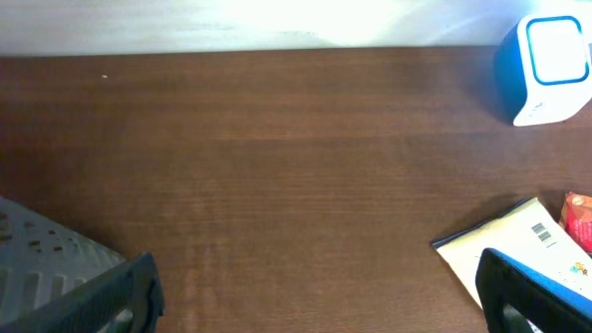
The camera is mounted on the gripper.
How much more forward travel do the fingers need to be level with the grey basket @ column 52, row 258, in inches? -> 3.6in
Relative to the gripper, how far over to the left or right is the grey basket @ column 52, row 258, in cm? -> left: 18.2cm
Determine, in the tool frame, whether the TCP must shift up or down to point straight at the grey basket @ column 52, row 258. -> down
